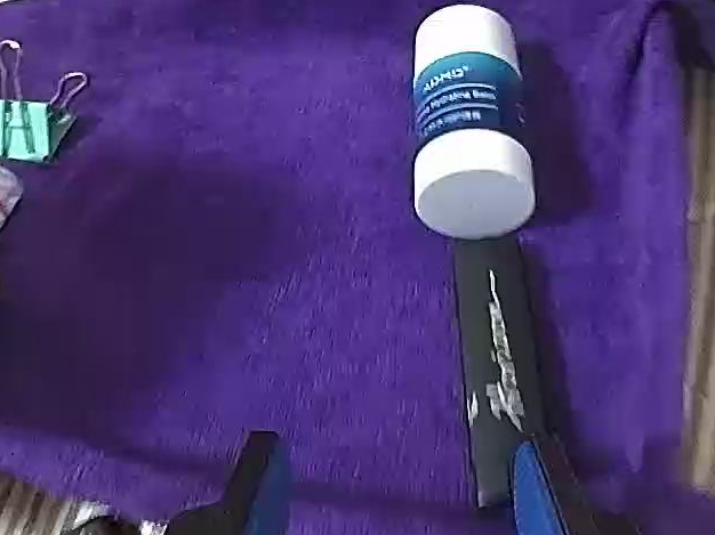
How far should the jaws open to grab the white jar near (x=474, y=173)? I'd put it at 32 mm.
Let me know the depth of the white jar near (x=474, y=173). Somewhere near 196 mm.
